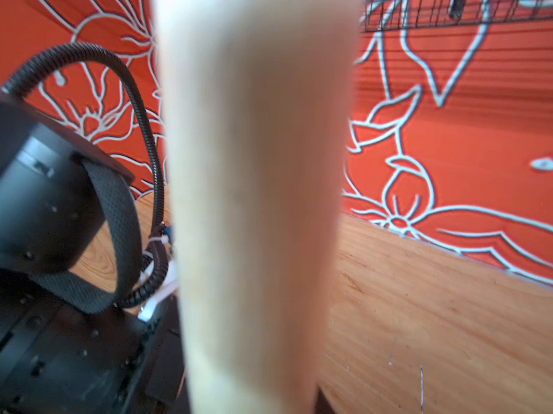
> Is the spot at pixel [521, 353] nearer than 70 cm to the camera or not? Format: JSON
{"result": true}
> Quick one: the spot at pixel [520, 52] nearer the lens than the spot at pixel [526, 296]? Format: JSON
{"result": true}
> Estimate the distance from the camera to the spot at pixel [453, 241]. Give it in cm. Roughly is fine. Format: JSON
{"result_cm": 40}
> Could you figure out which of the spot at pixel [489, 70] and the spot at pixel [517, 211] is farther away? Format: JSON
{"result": "spot at pixel [517, 211]"}
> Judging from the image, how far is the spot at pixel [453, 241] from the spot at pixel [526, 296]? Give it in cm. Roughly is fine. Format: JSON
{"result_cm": 10}
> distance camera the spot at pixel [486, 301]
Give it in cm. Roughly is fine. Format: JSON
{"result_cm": 32}
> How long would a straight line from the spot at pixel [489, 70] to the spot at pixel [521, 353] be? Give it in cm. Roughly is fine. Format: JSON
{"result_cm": 29}
